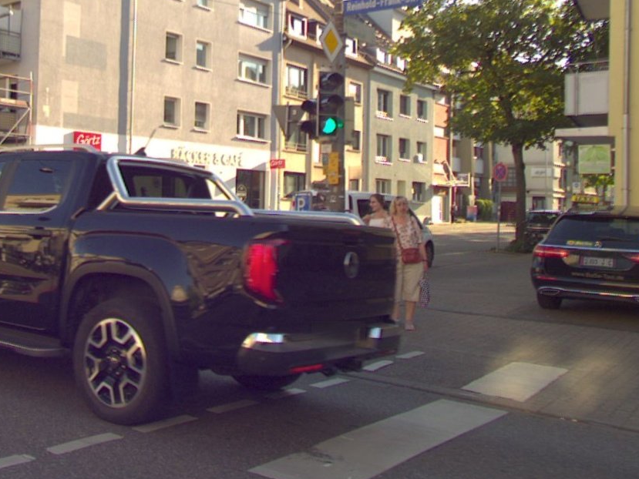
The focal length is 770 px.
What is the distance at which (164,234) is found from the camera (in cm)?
463

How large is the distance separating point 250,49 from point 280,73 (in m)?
2.96

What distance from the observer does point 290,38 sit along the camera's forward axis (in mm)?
40592

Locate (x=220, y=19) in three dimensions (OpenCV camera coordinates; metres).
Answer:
(-4.68, -10.16, 35.86)

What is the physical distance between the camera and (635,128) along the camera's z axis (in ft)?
56.7

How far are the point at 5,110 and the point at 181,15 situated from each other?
9599 mm

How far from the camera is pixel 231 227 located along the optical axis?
14.2ft

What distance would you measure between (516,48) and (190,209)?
23284 millimetres

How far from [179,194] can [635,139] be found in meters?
14.5

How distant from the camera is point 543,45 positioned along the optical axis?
24700 millimetres

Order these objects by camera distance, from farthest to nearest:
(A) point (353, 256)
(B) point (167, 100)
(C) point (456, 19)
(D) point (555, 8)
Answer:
(B) point (167, 100)
(D) point (555, 8)
(C) point (456, 19)
(A) point (353, 256)

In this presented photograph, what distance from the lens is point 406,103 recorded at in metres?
55.0

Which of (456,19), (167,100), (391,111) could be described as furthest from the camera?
(391,111)

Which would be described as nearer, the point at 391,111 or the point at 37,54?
the point at 37,54

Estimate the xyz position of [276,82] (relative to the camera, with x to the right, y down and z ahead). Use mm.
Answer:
(-2298, -7942, 40241)

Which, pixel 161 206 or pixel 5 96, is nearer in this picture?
pixel 161 206

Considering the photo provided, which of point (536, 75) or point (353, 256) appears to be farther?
point (536, 75)

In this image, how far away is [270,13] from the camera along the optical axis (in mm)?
39650

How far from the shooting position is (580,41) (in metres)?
28.1

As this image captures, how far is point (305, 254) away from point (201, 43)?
107 ft

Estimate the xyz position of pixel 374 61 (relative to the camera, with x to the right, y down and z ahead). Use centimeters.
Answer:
(328, -1085, 4933)

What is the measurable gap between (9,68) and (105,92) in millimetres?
3944

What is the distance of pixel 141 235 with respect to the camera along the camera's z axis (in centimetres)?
476
